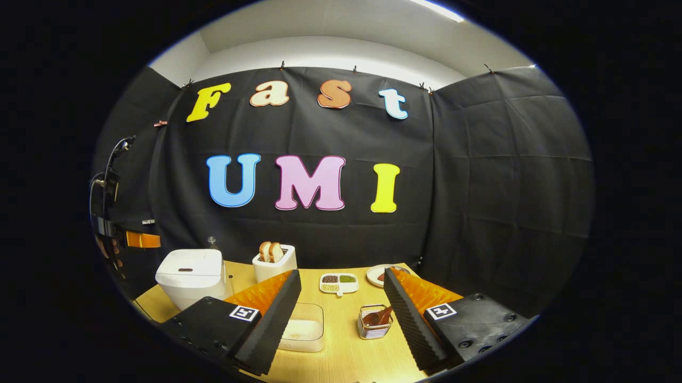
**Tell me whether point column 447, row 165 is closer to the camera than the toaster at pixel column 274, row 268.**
no

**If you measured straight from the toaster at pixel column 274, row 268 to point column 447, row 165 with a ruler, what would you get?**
approximately 1169 millimeters

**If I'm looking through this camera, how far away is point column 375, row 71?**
approximately 1031 millimeters

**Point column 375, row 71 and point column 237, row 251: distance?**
approximately 1757 millimeters

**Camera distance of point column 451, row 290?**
approximately 743 millimeters

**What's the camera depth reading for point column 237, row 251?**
approximately 767 millimeters

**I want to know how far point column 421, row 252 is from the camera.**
approximately 1053 millimeters

